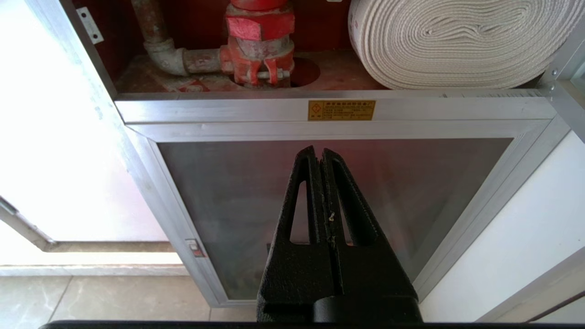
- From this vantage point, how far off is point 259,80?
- 43.7 cm.
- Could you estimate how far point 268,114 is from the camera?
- 42.8 cm.
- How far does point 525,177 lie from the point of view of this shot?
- 53.2 cm.
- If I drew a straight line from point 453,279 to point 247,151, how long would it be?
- 68.4 cm.
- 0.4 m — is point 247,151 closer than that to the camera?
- No.
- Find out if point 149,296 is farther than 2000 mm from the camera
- No.
